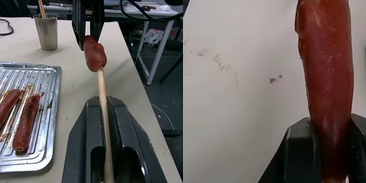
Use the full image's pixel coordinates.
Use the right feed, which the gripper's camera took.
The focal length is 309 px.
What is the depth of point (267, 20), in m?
0.232
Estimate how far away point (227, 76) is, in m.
0.213
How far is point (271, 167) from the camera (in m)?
0.074
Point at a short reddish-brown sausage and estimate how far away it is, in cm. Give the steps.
Position in the image: (325, 60)
Edge pixels: (299, 51), (351, 48)
Span in pixels = √((351 - 299)² + (51 - 48)²) = 52 px
Actual span ≈ 1.6 cm
Depth = focal length × actual span / span in pixels = 309 × 1.6 / 52 = 9.5 cm
